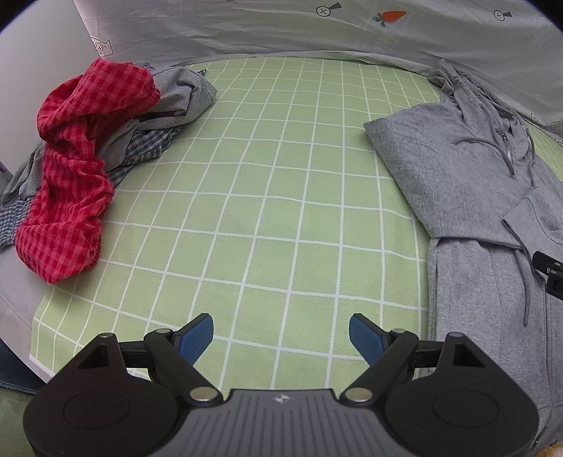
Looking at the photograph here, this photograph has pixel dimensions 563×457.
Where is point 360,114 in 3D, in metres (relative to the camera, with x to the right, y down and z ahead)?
(0.112, -0.202, 0.321)

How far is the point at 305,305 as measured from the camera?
201mm

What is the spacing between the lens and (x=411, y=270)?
8.33 inches

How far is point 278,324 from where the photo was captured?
0.195m

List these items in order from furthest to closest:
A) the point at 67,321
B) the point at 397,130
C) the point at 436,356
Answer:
1. the point at 397,130
2. the point at 67,321
3. the point at 436,356

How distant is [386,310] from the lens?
19.5cm

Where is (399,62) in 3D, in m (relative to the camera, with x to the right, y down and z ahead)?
(0.250, -0.412, 0.401)

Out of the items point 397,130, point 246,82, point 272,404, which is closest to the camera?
point 272,404

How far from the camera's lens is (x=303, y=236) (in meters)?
0.230

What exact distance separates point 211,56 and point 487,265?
2.064 ft

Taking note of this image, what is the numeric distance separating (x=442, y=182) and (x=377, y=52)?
406mm

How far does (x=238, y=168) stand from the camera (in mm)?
274

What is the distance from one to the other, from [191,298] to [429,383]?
0.625ft

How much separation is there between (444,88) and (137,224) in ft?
1.857

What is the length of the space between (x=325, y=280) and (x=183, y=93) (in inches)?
10.97

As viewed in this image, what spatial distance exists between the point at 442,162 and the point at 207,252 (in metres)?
0.256

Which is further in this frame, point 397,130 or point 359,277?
point 397,130

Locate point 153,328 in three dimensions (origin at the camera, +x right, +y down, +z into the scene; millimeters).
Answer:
(-107, 60, 197)

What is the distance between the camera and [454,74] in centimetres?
33.6

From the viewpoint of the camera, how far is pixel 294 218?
0.239m

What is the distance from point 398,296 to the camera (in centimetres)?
20.1

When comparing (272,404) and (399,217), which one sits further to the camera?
(399,217)

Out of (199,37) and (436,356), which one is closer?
(436,356)
